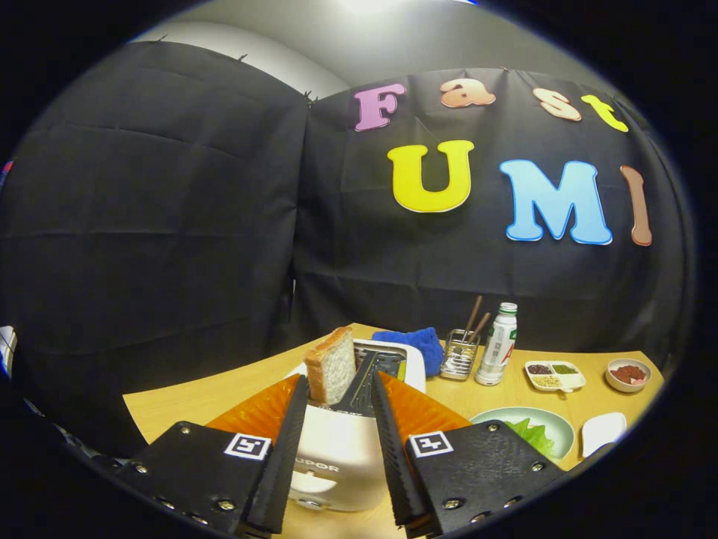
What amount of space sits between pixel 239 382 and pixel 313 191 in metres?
0.890

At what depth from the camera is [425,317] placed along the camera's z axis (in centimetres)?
75.4

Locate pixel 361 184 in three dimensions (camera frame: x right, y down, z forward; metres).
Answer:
(0.014, -0.373, 0.888)

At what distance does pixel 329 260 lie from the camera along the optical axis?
0.968 m

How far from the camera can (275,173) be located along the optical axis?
3.064 feet

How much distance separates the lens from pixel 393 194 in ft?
2.690

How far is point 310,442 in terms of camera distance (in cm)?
11.0

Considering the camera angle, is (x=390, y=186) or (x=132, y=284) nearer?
(x=132, y=284)

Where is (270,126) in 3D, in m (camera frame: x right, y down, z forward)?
(-0.377, -0.742, 0.863)

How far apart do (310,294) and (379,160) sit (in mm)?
691

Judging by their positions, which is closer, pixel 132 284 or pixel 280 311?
pixel 132 284

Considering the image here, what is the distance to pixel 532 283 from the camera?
572 mm

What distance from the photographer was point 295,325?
3.553 feet

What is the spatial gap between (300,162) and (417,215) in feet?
2.144

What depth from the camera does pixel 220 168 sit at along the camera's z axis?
72.0cm

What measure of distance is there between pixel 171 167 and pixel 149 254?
33.7cm

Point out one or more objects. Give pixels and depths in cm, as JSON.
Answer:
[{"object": "wooden table", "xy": [192, 404], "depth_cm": 28.5}]

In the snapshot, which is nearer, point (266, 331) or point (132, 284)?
point (132, 284)
